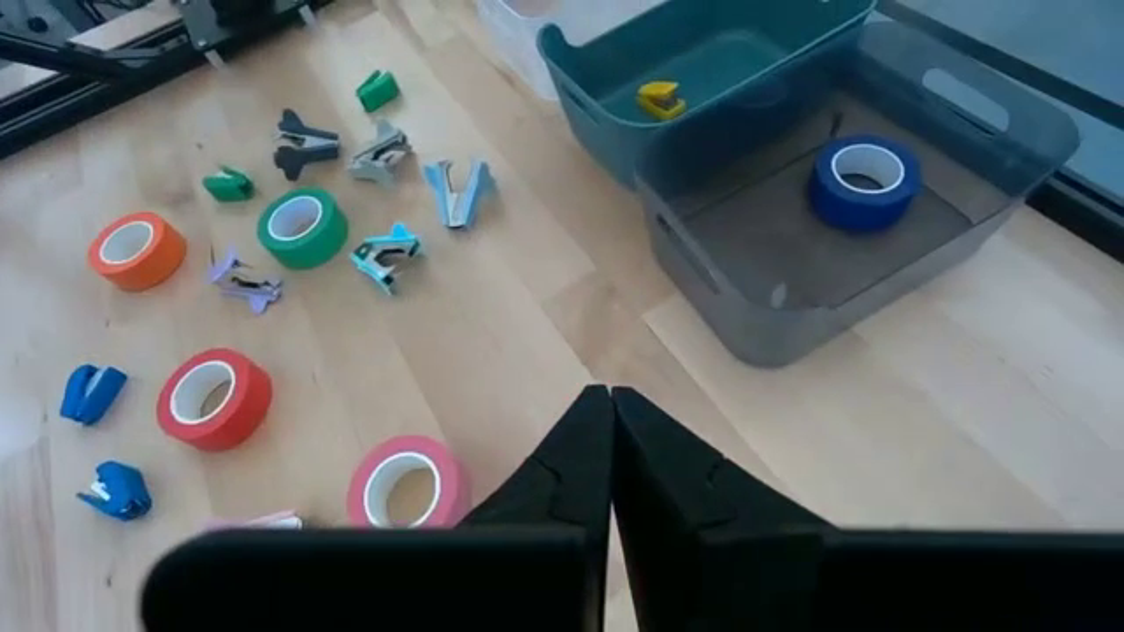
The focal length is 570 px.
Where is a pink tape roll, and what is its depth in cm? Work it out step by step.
Location: (404, 455)
Edge pixels: (352, 481), (468, 481)
Apparent span = 468 − 352 = 116 px
True span ≈ 6.6 cm
Distance from the camera = focal length × true span / apparent span = 570 × 6.6 / 116 = 32.4 cm
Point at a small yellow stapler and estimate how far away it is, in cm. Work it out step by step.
Location: (657, 97)
Edge pixels: (638, 100), (684, 100)
Apparent span = 684 − 638 = 46 px
True span ≈ 3.5 cm
Distance from the camera = focal length × true span / apparent span = 570 × 3.5 / 46 = 43.4 cm
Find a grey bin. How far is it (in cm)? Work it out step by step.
Location: (782, 280)
Edge pixels: (790, 66), (920, 283)
Apparent span = √((920 − 790)² + (283 − 66)²) = 253 px
True span ≈ 15.4 cm
Distance from the camera = focal length × true span / apparent span = 570 × 15.4 / 253 = 34.7 cm
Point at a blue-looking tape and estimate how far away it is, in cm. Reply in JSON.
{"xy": [856, 209], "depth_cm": 35.1}
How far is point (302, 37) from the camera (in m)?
0.606
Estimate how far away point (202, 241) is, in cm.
46.7
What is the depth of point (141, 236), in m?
0.453
